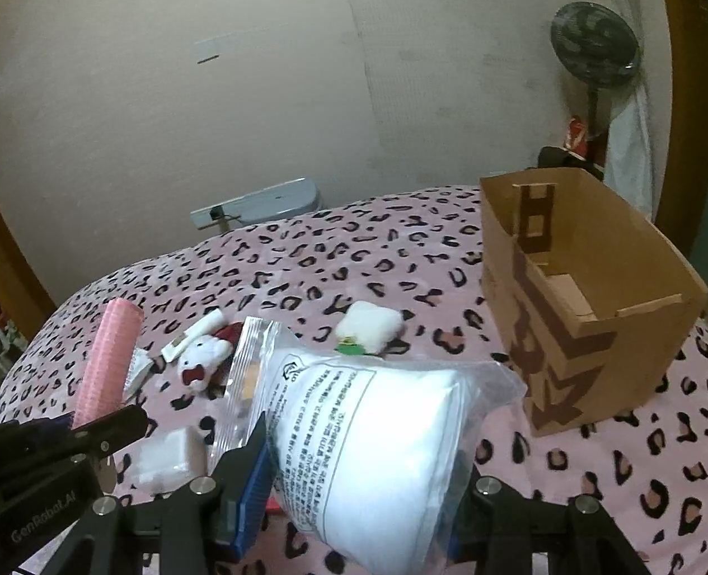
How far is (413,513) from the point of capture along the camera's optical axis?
0.218ft

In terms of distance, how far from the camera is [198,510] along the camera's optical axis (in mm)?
59

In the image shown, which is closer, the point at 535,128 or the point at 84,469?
the point at 84,469

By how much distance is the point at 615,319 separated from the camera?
0.563 ft

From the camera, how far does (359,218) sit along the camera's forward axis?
0.677m

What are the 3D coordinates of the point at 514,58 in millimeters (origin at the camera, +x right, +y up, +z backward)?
(639, 939, -1047)

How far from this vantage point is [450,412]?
7.5 centimetres

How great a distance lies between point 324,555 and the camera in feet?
0.723

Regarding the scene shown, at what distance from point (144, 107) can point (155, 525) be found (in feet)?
4.846

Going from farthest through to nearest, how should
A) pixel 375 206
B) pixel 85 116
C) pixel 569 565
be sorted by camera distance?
1. pixel 85 116
2. pixel 375 206
3. pixel 569 565

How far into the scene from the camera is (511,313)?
309 mm

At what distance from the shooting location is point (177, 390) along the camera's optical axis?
0.386m

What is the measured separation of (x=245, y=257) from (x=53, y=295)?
5.721ft

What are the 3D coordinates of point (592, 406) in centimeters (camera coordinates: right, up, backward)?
(21.5, -9.8, -24.1)

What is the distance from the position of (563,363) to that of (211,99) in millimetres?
1348

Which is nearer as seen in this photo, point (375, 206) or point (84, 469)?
point (84, 469)

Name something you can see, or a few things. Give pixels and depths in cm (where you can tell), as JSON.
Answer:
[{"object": "printed label", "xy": [311, 444], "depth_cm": 8.4}, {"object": "dark standing fan", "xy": [594, 45]}]
